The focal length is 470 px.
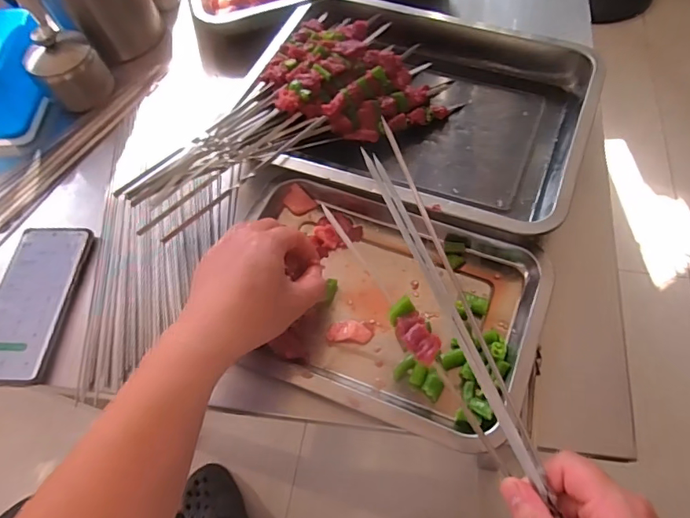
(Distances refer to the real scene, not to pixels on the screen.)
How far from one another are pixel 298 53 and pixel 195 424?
0.41 meters

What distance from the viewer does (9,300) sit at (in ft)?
1.65

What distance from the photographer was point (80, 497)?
31.0 cm

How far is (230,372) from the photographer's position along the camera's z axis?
1.440 ft

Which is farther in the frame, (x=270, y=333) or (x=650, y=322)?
(x=650, y=322)

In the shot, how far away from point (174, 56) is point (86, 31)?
10.5 cm

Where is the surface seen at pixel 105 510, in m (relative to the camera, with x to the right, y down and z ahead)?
(-0.149, 0.159, 0.313)

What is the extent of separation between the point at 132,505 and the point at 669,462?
100.9cm

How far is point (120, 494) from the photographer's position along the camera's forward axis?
1.047 ft

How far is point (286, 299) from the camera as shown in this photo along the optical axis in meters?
0.39

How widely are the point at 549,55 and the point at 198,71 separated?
46.3 centimetres

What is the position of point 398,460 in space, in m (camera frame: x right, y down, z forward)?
(0.105, 0.384, 0.889)

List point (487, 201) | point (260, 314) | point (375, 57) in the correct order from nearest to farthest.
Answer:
point (260, 314), point (487, 201), point (375, 57)

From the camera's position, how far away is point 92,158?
60.1 centimetres

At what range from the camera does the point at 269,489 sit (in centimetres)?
92.3

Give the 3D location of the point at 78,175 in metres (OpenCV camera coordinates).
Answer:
(-0.310, -0.097, 0.591)

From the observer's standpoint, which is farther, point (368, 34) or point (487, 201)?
point (368, 34)

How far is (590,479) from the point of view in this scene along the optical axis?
0.27 m

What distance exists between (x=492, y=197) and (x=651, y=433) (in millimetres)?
782

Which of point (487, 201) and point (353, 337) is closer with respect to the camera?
point (353, 337)

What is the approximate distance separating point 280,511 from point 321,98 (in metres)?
0.76

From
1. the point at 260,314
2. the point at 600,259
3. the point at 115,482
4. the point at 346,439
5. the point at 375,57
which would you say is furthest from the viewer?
the point at 346,439

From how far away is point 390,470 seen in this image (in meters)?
0.89
